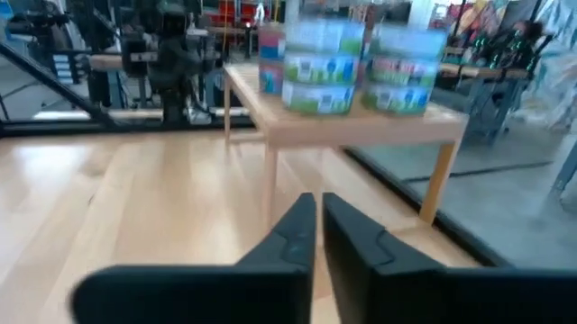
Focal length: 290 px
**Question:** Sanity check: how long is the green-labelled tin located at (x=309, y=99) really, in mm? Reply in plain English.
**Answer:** The real-world length of the green-labelled tin located at (x=309, y=99) comes to approximately 79 mm.

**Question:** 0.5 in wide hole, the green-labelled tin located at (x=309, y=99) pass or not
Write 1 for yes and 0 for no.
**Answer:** 0

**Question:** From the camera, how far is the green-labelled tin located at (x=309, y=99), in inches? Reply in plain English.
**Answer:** From the viewpoint of this photo, the green-labelled tin located at (x=309, y=99) is 12.3 in away.

